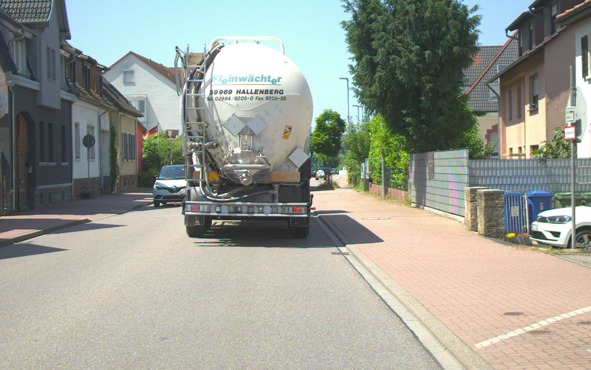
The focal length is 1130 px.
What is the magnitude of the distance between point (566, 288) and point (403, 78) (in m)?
21.6

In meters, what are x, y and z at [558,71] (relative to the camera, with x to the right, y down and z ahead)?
(9.66, -4.13, 41.57)

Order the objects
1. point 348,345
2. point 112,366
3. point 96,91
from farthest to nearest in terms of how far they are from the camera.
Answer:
point 96,91
point 348,345
point 112,366

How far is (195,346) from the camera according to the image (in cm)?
938

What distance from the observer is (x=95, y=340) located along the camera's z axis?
9.72 metres

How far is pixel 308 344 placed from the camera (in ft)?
31.2

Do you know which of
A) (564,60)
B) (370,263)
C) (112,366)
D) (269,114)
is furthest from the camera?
(564,60)

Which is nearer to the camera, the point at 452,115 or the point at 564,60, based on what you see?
the point at 452,115

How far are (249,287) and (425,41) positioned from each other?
66.2 feet

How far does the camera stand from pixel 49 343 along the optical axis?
9536mm

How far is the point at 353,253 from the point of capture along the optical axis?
20.0m

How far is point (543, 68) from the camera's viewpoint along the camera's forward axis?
44.6m

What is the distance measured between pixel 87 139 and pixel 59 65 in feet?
28.3

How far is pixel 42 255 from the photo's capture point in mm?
19514

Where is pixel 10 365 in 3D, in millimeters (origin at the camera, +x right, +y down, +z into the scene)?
(-2143, 1347, 8519)

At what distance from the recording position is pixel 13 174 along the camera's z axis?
3686cm

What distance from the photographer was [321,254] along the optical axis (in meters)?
19.3

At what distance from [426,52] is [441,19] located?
1038 mm

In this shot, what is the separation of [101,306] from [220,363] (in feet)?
12.1

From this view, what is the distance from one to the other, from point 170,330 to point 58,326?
3.61 feet

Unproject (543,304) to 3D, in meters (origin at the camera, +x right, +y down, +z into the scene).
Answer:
(2.55, 1.22, 11.65)

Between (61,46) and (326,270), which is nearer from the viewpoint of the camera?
(326,270)

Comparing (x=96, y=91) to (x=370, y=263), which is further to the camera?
(x=96, y=91)
